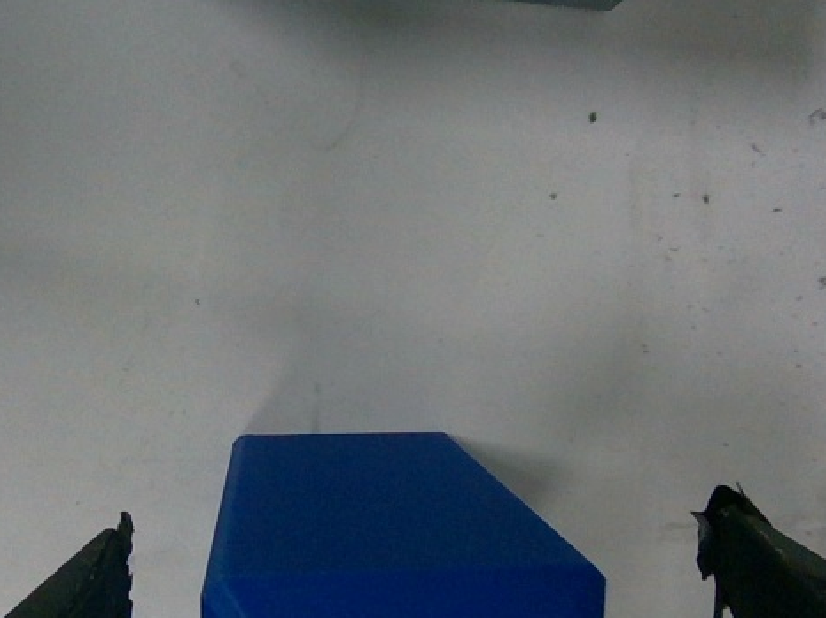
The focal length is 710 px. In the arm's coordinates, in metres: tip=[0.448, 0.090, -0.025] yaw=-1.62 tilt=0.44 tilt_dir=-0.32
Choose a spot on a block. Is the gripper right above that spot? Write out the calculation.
Block: pixel (394, 599)
Going straight down, the gripper lands at: (387, 533)
Gap right in the image ~ -0.004 m
Gap up in the image ~ 0.001 m
Image right, in the arm's axes = (cos(yaw), sin(yaw)) = (cos(-1.62), sin(-1.62)) = (-0.049, -0.999)
Image up, in the arm's axes = (-sin(yaw), cos(yaw)) = (0.999, -0.049)
Move = gap right * image right + gap up * image up = -0.004 * (-0.049, -0.999) + 0.001 * (0.999, -0.049) = (0.001, 0.004) m
Target = tip + move = (0.448, 0.090) + (0.001, 0.004) = (0.449, 0.094) m
Length of the move = sqrt(0.001**2 + 0.004**2) = 0.004 m
Lined up (within 0.02 m)? 0.004 < 0.02, so yes
